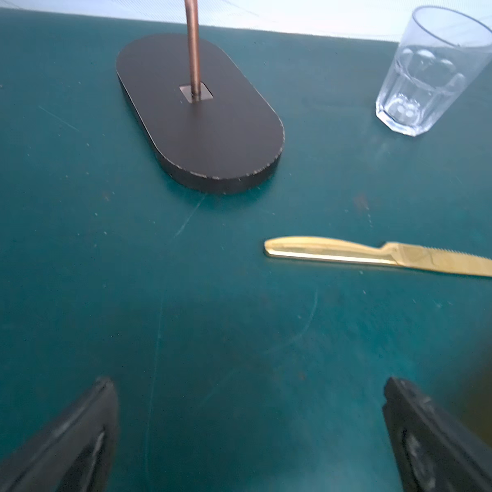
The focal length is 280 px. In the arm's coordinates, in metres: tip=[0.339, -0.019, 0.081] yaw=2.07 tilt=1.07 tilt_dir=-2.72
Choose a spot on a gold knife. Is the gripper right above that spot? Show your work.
Gold knife: at (293, 247)
Where the gripper would land: (238, 412)
Offset right in the image ≈ 0.038 m
Offset up in the image ≈ 0.101 m
Image right, in the arm's axes = (cos(yaw), sin(yaw)) = (cos(2.07), sin(2.07)) = (-0.479, 0.878)
Image up, in the arm's axes = (-sin(yaw), cos(yaw)) = (-0.878, -0.479)
Move = offset right × image right + offset up × image up = 0.038 × (-0.479, 0.878) + 0.101 × (-0.878, -0.479) = (-0.107, -0.015) m
New position = tip + move = (0.339, -0.019) + (-0.107, -0.015) = (0.232, -0.034) m
Length of the move = √((-0.107)² + (-0.015)²) = 0.108 m
Lined up (within 0.02 m)? 0.108 ≥ 0.02, so no
